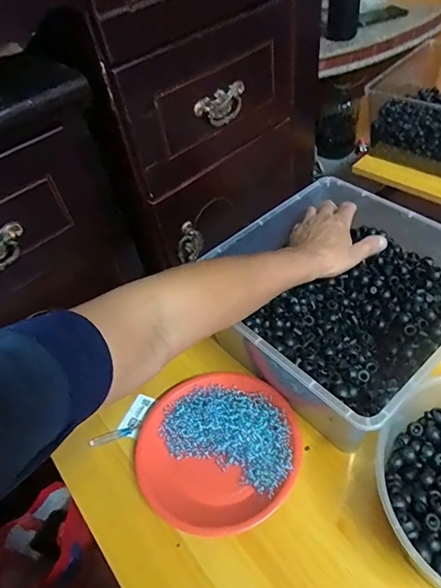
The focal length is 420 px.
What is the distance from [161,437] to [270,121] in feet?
1.69

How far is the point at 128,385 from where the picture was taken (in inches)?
12.79

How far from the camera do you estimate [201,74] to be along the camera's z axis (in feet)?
1.79

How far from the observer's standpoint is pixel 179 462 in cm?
50.7

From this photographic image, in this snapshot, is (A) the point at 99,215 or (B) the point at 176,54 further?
(A) the point at 99,215

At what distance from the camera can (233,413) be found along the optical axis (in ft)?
1.69

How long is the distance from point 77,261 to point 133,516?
0.35 meters

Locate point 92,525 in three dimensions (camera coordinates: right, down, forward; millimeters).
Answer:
(-164, 300, 536)

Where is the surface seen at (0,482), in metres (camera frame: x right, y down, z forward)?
(-0.136, 0.117, 0.262)

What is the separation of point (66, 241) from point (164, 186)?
0.15 metres

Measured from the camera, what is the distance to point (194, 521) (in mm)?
460

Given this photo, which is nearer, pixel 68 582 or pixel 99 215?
pixel 99 215

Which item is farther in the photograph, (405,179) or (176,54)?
(405,179)

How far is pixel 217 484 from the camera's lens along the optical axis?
48.4cm

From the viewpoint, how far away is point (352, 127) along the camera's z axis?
1742mm

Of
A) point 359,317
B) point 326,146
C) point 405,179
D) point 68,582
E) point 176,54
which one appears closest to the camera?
point 176,54

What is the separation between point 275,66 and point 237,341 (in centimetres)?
41.4

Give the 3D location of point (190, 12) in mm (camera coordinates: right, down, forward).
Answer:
(-34, -322, 497)

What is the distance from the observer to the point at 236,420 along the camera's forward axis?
1.665 ft

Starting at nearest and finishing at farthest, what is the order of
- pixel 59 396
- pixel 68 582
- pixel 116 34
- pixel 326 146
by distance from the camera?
pixel 59 396 < pixel 116 34 < pixel 68 582 < pixel 326 146

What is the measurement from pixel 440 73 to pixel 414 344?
4.414 ft

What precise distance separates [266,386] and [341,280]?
0.605ft

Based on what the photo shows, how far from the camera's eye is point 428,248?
558mm
